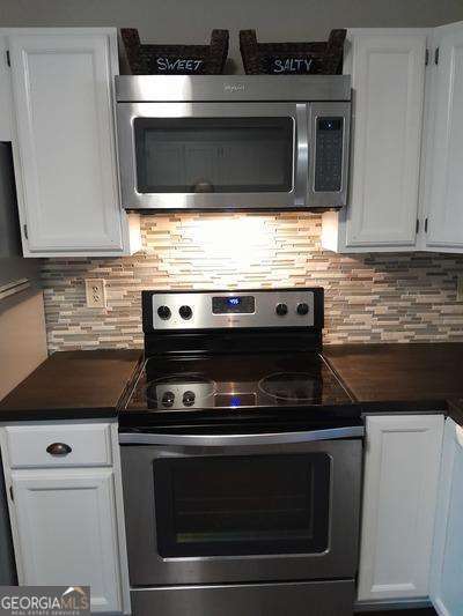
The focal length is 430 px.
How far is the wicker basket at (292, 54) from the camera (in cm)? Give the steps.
Endpoints: (239, 50), (344, 50)
Physical size: about 35.3 cm
Size in the image = 344 - 239 = 105 px
Distance = focal length * physical size / size in the image = 430 * 35.3 / 105 = 144.6 cm
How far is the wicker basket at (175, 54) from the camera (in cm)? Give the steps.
Endpoints: (124, 51), (228, 53)
Physical size: about 34.6 cm
Size in the image = sqrt((228 - 124)^2 + (53 - 51)^2) = 104 px
Distance = focal length * physical size / size in the image = 430 * 34.6 / 104 = 143.1 cm
